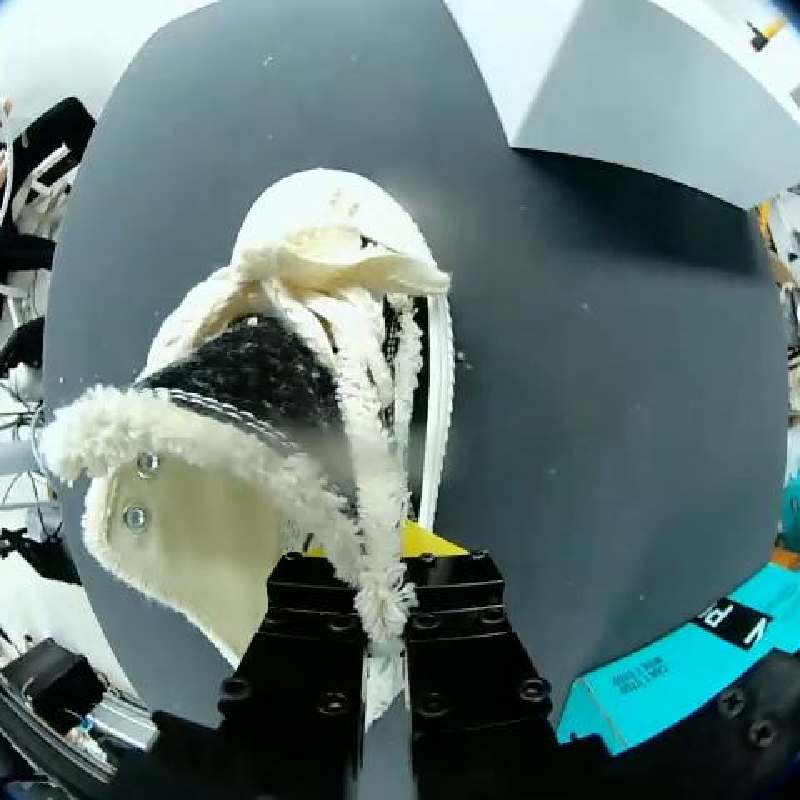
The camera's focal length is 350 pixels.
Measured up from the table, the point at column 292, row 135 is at zero centimetres.
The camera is eighteen centimetres above the table.
